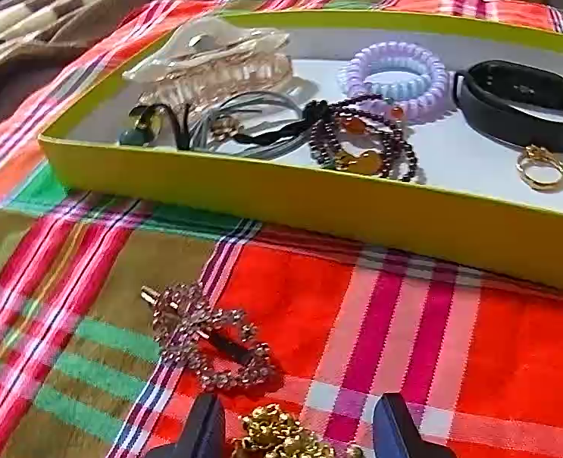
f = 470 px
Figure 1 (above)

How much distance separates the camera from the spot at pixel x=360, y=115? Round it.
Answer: The spot at pixel x=360, y=115 sits about 0.20m away.
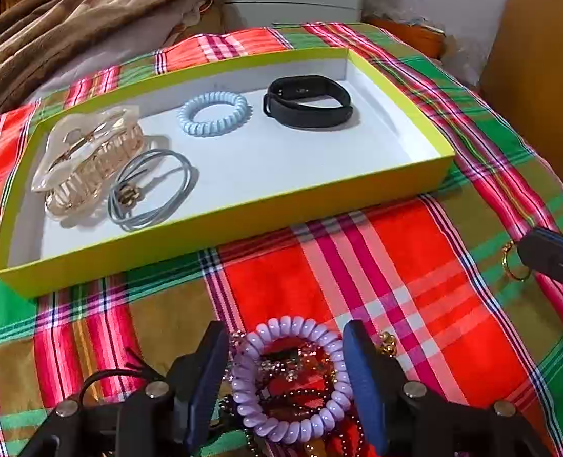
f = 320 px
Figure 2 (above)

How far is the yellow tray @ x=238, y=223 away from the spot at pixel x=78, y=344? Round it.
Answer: Roughly 0.11m.
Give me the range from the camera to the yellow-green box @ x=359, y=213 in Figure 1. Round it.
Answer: Estimated at 0.15m.
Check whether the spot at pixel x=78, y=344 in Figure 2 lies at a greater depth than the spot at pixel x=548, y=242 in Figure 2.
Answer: Yes.
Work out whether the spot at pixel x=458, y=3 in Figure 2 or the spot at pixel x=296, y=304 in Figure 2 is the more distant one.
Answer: The spot at pixel x=458, y=3 in Figure 2 lies farther out.
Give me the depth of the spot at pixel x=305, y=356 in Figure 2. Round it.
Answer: The depth is 0.13m.
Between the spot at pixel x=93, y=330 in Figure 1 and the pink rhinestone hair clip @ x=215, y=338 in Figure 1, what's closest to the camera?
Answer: The pink rhinestone hair clip @ x=215, y=338 in Figure 1 is closer to the camera.
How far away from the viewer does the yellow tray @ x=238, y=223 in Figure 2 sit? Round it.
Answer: I'd say 0.15m.
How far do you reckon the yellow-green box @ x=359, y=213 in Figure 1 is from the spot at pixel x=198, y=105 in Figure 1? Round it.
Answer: roughly 0.12m
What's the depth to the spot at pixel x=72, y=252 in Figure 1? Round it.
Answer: 0.19m, roughly.
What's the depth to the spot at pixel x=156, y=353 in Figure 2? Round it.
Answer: Somewhere near 0.13m.
